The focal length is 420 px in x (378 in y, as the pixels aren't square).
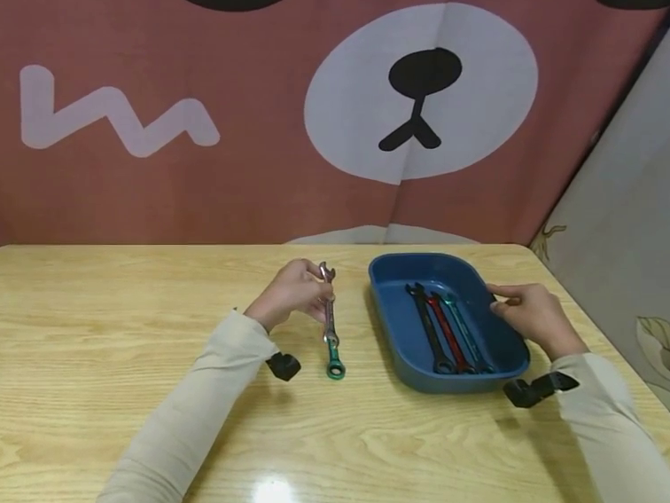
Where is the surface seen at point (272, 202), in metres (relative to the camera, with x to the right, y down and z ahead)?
(-0.108, -0.092, 0.706)

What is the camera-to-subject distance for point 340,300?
0.688 meters

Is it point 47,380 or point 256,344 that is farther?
point 47,380

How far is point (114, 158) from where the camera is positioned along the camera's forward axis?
603 millimetres

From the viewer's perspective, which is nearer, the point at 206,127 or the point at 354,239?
the point at 206,127

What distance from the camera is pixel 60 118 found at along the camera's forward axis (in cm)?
55.1

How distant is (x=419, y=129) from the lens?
2.146 ft

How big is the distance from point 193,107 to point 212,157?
3.50 inches

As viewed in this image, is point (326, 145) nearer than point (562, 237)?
Yes

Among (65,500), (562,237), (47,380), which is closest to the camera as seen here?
(65,500)

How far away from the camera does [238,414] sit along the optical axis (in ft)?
1.644

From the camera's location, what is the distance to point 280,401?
0.525 metres

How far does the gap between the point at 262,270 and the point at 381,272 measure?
20.2cm

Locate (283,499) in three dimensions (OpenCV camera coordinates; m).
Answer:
(-0.054, 0.283, 0.433)

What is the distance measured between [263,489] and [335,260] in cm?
41.8

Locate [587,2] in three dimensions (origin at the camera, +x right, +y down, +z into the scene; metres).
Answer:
(0.305, -0.341, 0.563)

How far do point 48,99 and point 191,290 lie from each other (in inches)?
14.65

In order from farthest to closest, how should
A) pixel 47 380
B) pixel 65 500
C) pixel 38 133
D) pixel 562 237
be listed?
pixel 562 237
pixel 38 133
pixel 47 380
pixel 65 500

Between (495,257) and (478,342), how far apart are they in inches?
9.37

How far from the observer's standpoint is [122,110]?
55.3 centimetres

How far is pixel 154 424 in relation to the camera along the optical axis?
38.3 cm

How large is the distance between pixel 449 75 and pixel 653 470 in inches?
20.91

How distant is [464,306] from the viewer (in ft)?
2.264
